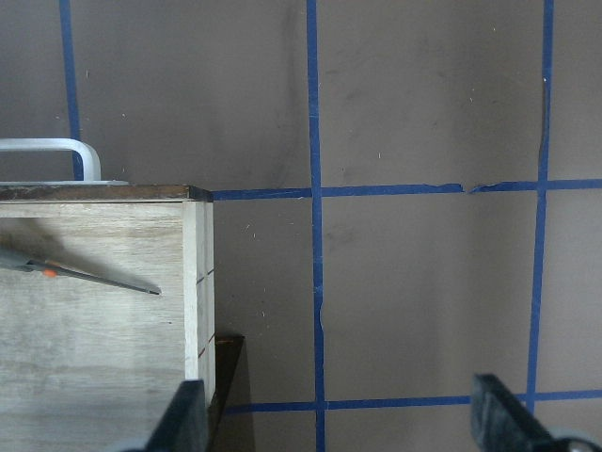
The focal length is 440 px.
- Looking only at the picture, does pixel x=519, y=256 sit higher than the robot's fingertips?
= yes
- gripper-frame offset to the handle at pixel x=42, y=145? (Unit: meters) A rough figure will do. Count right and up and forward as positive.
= (-0.20, 0.10, 0.17)
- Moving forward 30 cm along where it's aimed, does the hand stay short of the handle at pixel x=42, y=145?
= no
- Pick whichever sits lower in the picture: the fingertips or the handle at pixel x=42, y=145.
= the fingertips
